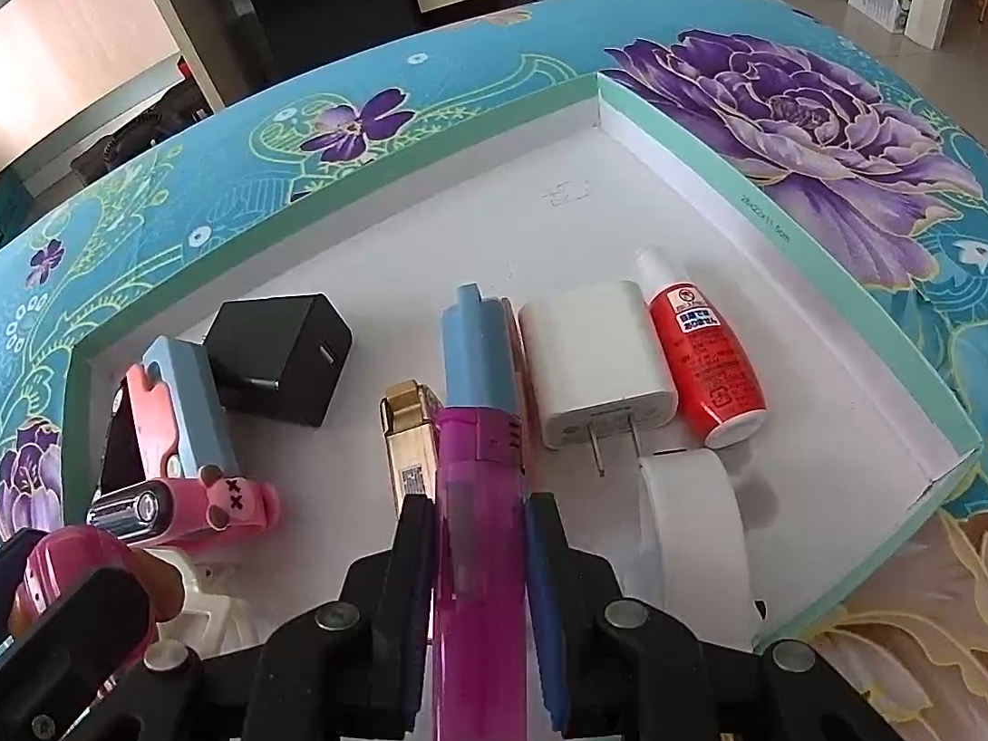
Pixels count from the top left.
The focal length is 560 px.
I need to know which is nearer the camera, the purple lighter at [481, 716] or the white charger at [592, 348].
The purple lighter

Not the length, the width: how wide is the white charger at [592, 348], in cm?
4.0 cm

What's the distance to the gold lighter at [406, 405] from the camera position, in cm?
17.5 cm

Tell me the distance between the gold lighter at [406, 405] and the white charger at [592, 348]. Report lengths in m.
0.060 m

